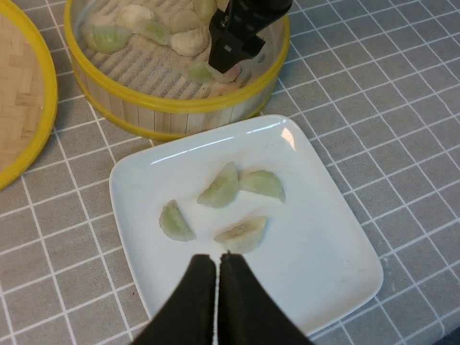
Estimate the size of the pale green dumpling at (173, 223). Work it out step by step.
True span ≈ 4.1 cm
Edge pixels: (164, 207), (184, 241)
Apparent span = √((184 - 164)² + (241 - 207)²) = 39 px
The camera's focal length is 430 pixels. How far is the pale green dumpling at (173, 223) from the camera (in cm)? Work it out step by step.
Depth = focal length × true span / apparent span = 430 × 4.1 / 39 = 45.2 cm
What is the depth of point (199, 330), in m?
0.078
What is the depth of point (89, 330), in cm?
39.8
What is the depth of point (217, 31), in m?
0.412
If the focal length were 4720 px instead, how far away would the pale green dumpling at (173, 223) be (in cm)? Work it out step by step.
Depth = focal length × true span / apparent span = 4720 × 4.1 / 39 = 496.2 cm
